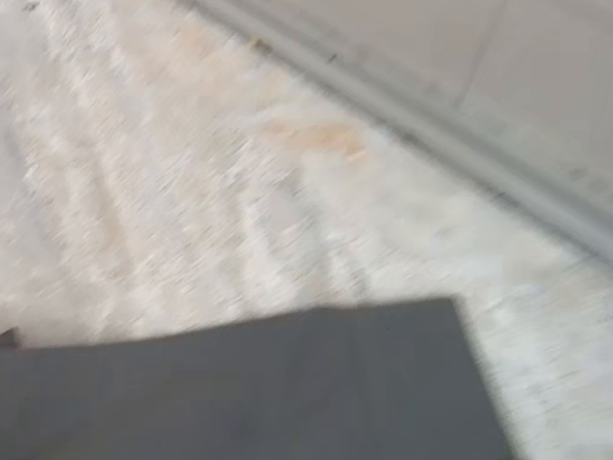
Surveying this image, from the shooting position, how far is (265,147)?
37.9 centimetres

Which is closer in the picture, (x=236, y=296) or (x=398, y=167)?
(x=236, y=296)

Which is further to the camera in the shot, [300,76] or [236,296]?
[300,76]

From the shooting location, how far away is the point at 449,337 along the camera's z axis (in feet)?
1.093

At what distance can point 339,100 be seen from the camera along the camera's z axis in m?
0.398

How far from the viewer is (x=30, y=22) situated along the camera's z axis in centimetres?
42.2

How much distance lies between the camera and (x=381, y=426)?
0.311 metres

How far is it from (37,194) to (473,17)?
25.0 cm

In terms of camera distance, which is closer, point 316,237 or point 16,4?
point 316,237

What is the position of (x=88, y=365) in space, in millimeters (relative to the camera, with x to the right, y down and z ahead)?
(-111, 68, 304)

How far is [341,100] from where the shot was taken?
0.397m

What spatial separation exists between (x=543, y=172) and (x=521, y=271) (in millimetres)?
56

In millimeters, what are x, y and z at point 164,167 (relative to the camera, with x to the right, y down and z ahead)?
(-85, -35, 370)

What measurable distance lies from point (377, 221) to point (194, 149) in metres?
0.110

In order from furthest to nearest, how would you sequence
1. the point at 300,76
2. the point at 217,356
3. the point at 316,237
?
the point at 300,76
the point at 316,237
the point at 217,356

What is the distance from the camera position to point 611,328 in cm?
34.6

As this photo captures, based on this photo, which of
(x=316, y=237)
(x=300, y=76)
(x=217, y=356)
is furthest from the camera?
(x=300, y=76)

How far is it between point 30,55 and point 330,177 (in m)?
0.226

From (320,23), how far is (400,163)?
4.00 inches

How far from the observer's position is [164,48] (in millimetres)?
413

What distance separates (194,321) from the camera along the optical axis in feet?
1.077

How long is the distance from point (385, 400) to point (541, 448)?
0.063 meters

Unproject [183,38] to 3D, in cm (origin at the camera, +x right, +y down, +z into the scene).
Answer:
(-8.2, -12.1, 41.6)
